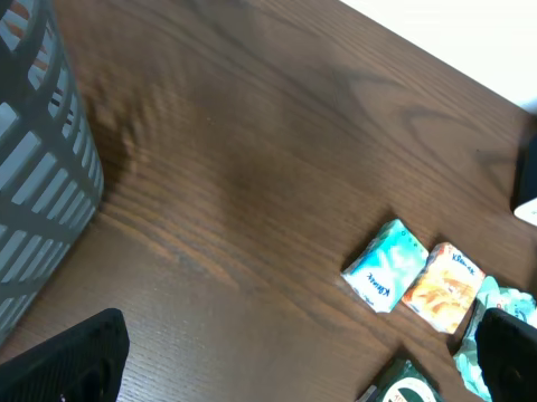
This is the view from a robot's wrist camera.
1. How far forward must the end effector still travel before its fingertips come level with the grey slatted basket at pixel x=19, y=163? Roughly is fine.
8 cm
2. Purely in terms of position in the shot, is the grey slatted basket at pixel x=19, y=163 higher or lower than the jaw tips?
higher
